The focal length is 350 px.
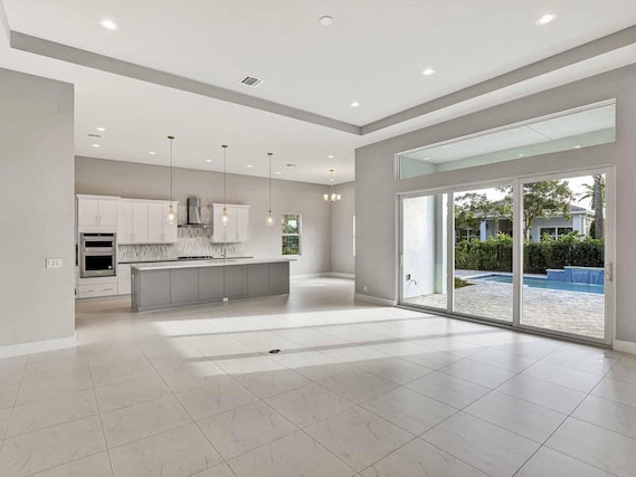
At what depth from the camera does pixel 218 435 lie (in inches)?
94.2

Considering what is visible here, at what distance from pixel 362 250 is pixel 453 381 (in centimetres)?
440

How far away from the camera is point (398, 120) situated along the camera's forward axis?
5997 millimetres

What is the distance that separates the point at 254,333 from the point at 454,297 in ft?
11.4

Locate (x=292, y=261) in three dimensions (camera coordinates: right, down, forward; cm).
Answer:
(-87, 79, 1166)

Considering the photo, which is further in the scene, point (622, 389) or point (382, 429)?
point (622, 389)

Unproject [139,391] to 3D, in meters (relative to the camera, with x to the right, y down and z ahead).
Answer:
(-1.59, 1.36, 3.07)

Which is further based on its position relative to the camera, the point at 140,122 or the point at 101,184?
the point at 101,184

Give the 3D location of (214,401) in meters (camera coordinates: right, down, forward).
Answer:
(-0.87, 1.36, 2.89)

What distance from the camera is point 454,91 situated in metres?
5.11

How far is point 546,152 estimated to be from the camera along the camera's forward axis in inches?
190

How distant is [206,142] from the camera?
23.3ft

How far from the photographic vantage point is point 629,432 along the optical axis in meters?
2.44

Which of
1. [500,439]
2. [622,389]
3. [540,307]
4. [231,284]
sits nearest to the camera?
[500,439]

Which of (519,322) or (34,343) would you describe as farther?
(519,322)

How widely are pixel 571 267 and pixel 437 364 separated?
2514mm

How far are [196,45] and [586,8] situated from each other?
153 inches

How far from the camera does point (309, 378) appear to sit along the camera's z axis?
11.1ft

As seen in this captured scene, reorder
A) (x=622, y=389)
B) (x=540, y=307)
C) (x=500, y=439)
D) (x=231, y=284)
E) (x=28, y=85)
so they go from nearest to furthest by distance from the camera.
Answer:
1. (x=500, y=439)
2. (x=622, y=389)
3. (x=28, y=85)
4. (x=540, y=307)
5. (x=231, y=284)

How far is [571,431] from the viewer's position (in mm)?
2446

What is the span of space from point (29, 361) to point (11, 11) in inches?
139

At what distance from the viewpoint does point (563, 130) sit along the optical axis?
465 cm

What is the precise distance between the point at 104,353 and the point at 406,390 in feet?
11.3
